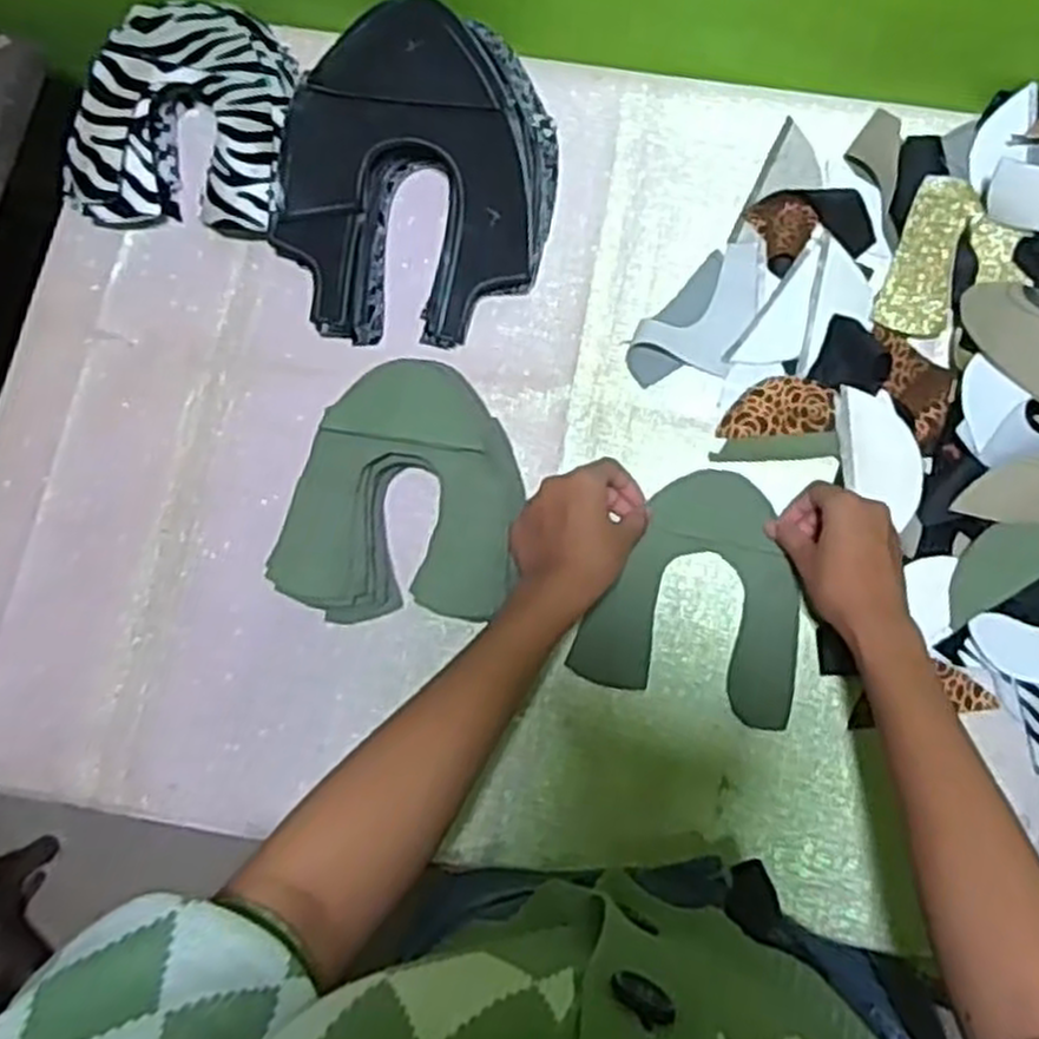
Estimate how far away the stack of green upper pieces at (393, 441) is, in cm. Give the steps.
Opposite edges: (391, 360), (391, 612)
Actual size ≈ 17.5 cm
Apparent size = 612 − 360 = 252 px
Focal length ≈ 930 px
Depth = focal length × actual size ÷ apparent size = 930 × 17.5 ÷ 252 = 64.6 cm
